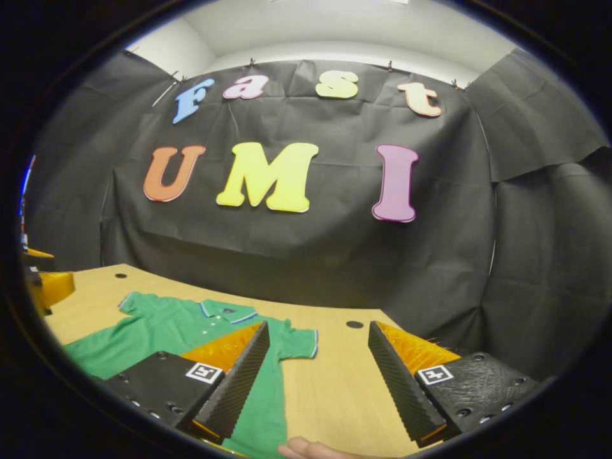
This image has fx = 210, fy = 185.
Q1. I need the actual distance from the green shirt at (167, 332) to the spot at pixel (224, 370), not the on-screen one. (in cm)
A1. 43.6 centimetres.

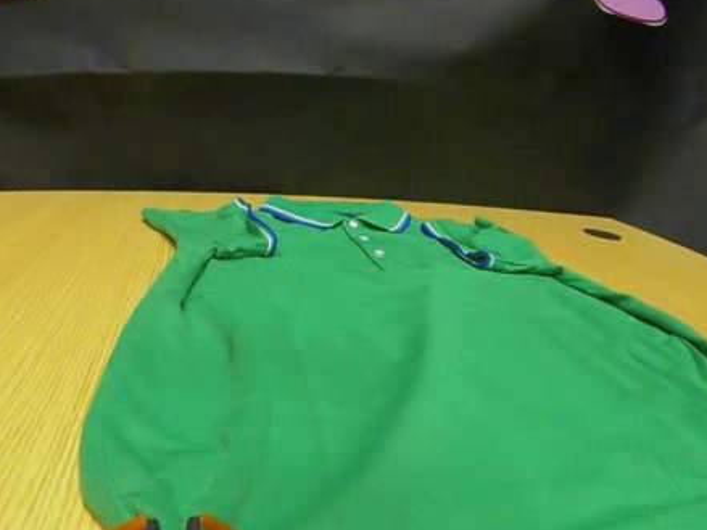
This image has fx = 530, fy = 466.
Q2. I need the actual distance from the spot at pixel (442, 91) to the green polo shirt at (437, 397), not the on-screen one. (in cm)
A2. 57.4 centimetres.

